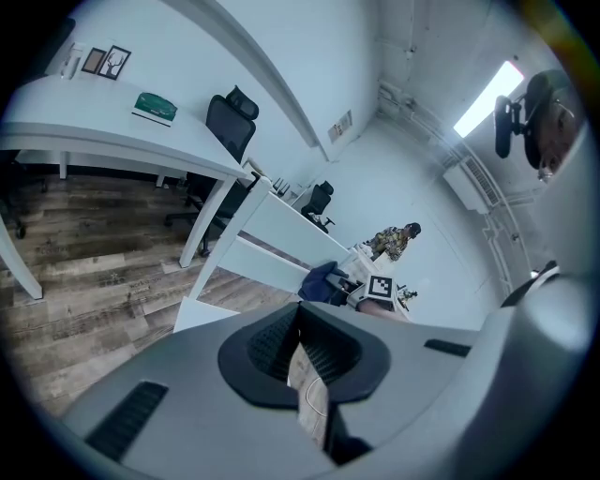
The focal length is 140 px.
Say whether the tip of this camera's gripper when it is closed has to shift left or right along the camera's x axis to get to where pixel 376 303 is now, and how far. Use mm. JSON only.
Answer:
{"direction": "right", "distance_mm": 174}

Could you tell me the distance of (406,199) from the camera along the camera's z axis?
218.9cm

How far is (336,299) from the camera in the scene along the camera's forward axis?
1.233 feet

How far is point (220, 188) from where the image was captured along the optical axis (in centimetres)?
55.3

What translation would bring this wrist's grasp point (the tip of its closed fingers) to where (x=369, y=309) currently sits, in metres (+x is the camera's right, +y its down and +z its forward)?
(0.157, 0.113, 0.173)

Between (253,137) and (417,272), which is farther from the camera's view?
(417,272)

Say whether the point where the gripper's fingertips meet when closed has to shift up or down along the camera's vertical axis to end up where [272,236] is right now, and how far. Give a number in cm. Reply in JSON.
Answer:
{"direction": "up", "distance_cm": 5.4}

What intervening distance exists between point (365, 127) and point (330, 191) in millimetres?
1581

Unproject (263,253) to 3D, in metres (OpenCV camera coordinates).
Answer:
(-0.083, 0.041, 0.342)

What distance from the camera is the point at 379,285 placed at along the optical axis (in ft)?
0.981

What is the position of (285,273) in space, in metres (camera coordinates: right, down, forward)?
(-0.035, 0.105, 0.402)

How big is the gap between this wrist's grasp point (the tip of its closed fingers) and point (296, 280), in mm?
333

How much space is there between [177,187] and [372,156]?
3145mm

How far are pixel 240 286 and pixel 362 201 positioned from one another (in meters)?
2.479

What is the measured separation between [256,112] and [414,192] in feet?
9.128

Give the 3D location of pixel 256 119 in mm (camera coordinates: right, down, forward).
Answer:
(-431, -1233, 1198)

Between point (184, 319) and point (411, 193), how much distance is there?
3.208 m

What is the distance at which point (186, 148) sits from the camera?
1.064 ft

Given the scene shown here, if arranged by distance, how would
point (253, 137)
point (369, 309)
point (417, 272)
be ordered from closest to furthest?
point (369, 309) < point (253, 137) < point (417, 272)

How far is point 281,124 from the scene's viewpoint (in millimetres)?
1430

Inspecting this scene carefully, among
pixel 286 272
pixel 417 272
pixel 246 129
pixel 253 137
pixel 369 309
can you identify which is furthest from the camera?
pixel 417 272

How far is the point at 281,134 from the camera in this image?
1566 mm

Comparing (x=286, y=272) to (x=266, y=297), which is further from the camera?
(x=266, y=297)

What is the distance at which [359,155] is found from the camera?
2445mm

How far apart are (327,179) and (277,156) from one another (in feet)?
4.156

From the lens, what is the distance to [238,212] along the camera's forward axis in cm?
26.9

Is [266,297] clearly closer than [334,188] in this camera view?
Yes
